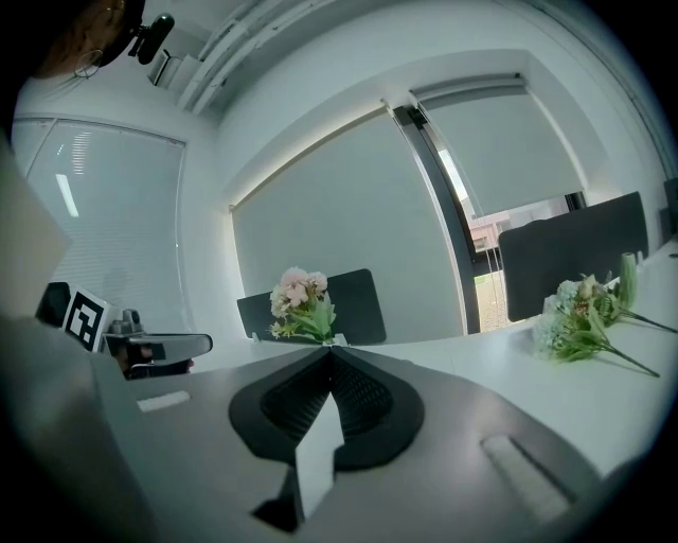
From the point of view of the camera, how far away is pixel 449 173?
54.8 centimetres

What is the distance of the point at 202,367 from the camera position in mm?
501

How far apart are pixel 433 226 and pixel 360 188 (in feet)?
1.078

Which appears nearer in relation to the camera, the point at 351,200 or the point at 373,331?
the point at 373,331

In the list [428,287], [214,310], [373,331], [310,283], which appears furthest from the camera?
[214,310]

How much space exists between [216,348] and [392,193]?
3.966 feet

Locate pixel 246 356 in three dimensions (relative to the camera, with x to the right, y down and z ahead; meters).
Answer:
(-0.401, 0.386, 0.591)

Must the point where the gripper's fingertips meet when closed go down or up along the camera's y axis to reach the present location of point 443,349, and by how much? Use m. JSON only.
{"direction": "down", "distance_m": 0.157}

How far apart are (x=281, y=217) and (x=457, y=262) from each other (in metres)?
0.872

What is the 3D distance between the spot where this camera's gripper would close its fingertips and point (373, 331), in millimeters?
399

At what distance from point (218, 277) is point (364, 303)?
1.026 m

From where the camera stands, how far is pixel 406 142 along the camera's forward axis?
0.522 meters

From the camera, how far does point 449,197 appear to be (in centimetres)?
54.2

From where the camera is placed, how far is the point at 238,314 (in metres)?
1.007

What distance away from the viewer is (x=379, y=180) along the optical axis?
0.586 metres

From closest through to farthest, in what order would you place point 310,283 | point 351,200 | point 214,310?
point 310,283 → point 351,200 → point 214,310

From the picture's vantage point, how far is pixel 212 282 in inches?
35.78

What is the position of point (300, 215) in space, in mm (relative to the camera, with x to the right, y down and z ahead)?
(-190, -265, 770)

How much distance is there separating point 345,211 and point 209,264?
96.7 cm

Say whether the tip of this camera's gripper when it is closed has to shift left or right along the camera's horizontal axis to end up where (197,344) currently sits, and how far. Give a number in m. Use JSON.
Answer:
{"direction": "left", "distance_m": 0.170}

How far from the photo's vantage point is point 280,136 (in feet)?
2.093

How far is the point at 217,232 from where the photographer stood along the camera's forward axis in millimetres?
995

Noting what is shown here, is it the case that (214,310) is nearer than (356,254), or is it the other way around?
(356,254)

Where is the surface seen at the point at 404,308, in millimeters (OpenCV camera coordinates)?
(254, 152, 579)

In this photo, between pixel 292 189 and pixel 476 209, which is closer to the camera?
pixel 476 209

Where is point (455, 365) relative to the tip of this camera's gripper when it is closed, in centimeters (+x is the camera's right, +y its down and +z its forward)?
(26.2, 15.8, 16.5)

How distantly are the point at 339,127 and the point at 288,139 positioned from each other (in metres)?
0.265
